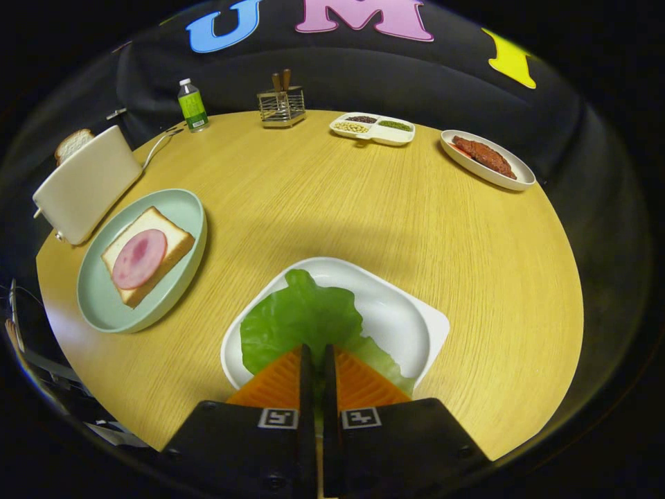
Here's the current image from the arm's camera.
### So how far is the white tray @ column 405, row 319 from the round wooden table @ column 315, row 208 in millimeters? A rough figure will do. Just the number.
166

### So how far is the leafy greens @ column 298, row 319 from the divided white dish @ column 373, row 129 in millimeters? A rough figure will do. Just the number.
402

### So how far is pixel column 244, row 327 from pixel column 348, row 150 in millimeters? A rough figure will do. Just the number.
340

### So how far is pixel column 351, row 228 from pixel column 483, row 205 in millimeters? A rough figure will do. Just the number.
208

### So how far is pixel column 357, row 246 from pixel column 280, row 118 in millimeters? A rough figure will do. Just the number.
384

